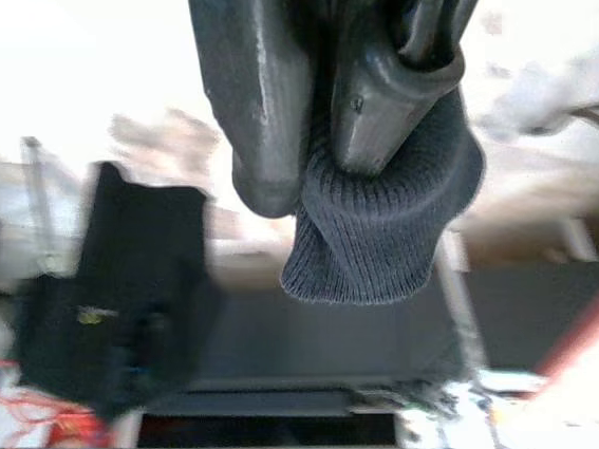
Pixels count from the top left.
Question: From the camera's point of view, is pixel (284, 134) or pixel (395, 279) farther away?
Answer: Pixel (395, 279)

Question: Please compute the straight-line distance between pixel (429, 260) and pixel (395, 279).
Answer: Approx. 0.9 cm

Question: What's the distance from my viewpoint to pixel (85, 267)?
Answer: Approx. 94.8 cm

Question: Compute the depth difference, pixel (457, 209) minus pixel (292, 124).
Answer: Approx. 3.0 cm

